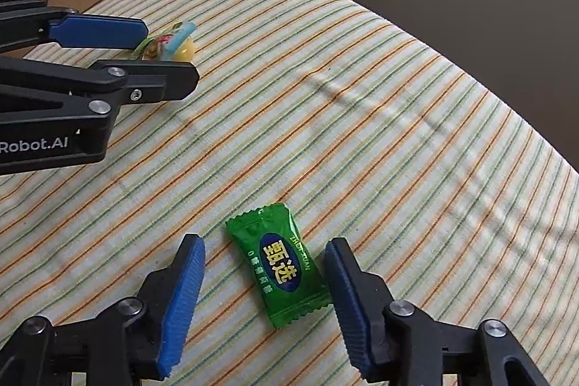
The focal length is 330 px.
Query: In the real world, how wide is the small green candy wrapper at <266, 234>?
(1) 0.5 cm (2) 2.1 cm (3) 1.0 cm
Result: 2
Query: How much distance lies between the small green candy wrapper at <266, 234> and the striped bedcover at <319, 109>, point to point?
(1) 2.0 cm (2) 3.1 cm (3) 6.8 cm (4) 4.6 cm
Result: 3
